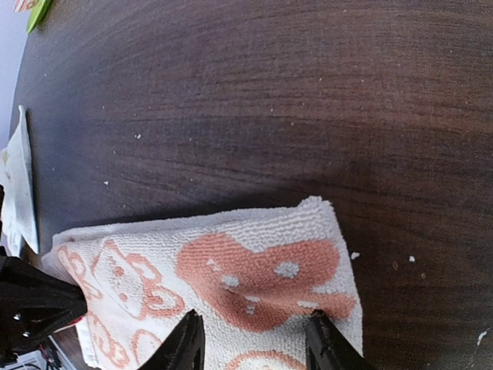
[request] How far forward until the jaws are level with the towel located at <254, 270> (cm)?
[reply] 1.0
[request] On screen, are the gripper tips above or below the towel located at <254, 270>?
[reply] Below.
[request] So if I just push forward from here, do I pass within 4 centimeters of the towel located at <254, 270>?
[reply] Yes.
